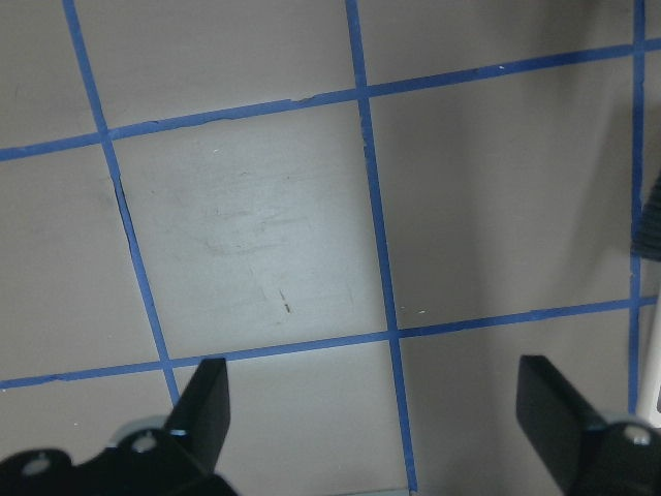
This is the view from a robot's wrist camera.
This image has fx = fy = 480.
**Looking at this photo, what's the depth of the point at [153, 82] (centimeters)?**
42.9

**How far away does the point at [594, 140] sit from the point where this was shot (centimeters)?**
43.5

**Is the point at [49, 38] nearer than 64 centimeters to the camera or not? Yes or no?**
Yes.

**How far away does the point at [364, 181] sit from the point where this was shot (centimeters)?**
45.0

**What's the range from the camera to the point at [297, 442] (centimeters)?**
52.9

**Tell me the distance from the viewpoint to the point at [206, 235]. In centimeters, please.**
46.7

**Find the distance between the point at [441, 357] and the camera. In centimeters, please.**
49.7

